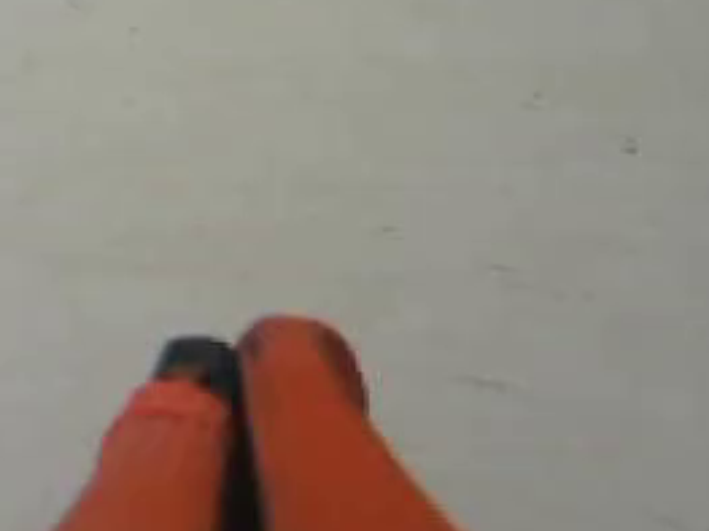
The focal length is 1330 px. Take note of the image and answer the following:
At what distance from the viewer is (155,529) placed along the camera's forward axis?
0.281 ft

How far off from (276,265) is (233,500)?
0.949 feet

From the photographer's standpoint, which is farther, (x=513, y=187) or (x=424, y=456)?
(x=513, y=187)

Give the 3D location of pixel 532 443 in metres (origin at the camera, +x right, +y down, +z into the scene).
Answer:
(0.042, 0.042, 0.337)

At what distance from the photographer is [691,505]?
32.4 cm

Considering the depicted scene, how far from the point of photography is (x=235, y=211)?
0.40m

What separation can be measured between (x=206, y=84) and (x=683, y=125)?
156mm

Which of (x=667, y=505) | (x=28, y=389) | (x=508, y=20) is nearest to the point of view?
(x=667, y=505)

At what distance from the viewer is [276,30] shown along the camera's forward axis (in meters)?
0.47

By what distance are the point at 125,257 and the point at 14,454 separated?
7.4 cm

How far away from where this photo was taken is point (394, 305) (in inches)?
14.63

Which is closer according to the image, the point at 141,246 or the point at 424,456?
the point at 424,456

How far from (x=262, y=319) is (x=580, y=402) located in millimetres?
86

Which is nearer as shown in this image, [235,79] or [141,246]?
[141,246]

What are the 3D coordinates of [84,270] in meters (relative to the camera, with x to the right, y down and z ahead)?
(-0.078, 0.002, 0.386)

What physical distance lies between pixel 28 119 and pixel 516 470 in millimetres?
208

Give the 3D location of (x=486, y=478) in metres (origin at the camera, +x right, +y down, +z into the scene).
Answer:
(0.031, 0.049, 0.330)

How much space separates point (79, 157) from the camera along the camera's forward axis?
16.74 inches

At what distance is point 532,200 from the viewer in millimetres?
402

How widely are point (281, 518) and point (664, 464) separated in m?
0.26

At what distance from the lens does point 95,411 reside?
0.35 m

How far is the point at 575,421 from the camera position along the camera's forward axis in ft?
1.12

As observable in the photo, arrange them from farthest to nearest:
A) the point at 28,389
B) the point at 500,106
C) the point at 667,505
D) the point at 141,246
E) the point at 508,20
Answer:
the point at 508,20
the point at 500,106
the point at 141,246
the point at 28,389
the point at 667,505
